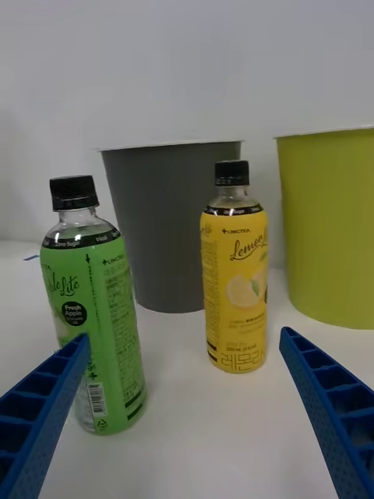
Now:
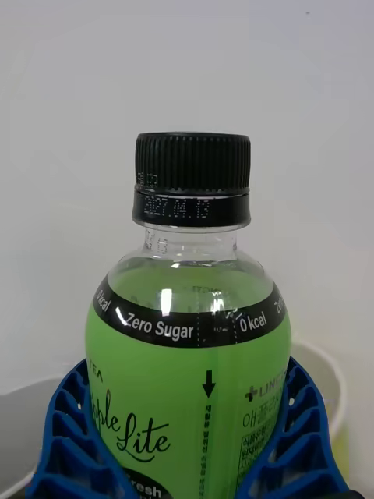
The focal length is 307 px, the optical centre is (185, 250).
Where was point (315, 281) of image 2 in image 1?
out of view
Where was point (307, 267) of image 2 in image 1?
out of view
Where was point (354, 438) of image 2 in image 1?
out of view
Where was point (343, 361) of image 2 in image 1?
out of view
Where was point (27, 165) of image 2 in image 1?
out of view
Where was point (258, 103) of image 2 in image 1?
out of view
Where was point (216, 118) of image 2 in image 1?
out of view
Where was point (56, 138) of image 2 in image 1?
out of view
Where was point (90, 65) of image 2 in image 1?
out of view
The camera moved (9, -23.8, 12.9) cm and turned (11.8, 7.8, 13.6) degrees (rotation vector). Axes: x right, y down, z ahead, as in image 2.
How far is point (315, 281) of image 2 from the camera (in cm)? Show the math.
Same point in image 1: out of view, so can't triangulate
Depth by eye ≈ 33.1 cm
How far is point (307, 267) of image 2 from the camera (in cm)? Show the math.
Same point in image 1: out of view, so can't triangulate
Depth by eye ≈ 33.0 cm
